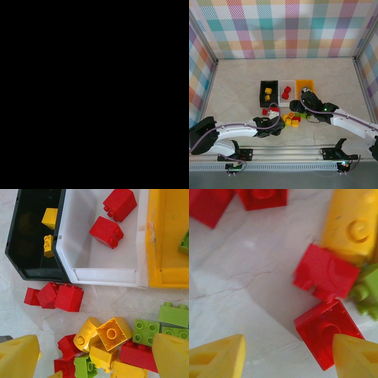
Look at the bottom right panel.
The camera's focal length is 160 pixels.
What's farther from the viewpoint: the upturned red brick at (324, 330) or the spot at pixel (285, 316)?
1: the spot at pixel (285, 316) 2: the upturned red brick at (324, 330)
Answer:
1
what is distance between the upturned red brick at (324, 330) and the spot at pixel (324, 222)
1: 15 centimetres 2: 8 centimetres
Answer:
2
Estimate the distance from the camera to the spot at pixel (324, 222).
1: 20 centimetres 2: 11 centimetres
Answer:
2
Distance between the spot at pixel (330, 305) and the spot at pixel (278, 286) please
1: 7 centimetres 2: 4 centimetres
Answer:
2
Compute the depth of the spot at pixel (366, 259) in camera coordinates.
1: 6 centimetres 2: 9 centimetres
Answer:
2
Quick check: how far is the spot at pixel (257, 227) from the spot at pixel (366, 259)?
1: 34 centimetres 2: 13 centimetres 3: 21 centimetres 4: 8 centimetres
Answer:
4
